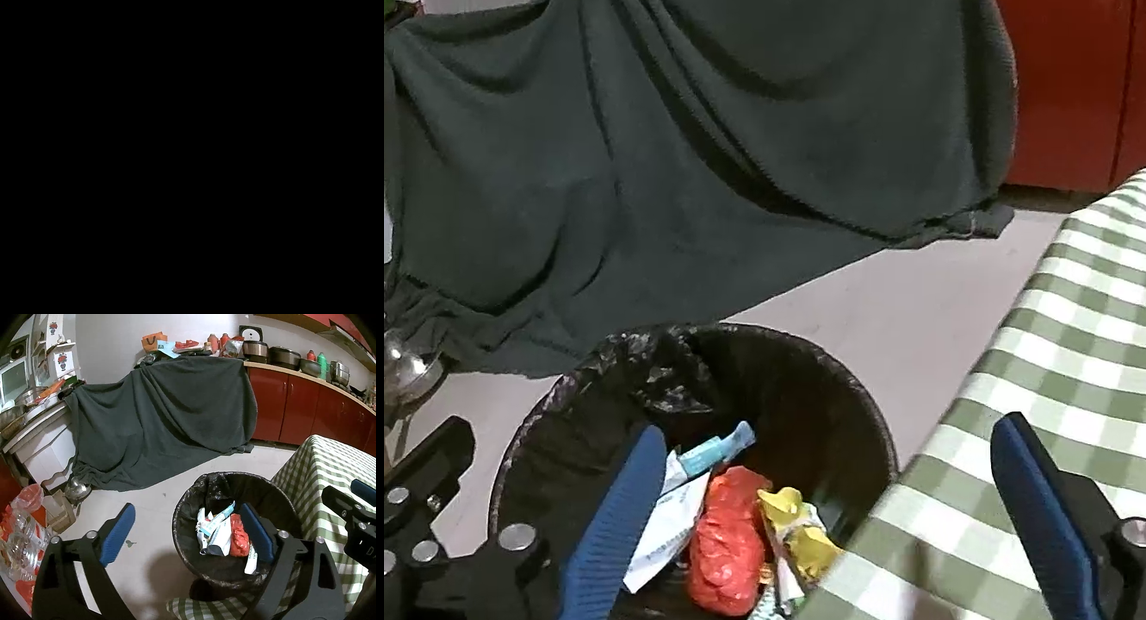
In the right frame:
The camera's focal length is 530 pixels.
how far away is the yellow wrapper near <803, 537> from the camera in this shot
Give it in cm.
about 27 cm

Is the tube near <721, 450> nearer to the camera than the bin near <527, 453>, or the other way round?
the bin

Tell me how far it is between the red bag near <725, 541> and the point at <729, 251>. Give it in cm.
about 107 cm

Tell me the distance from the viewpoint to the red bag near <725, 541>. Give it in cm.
about 28 cm

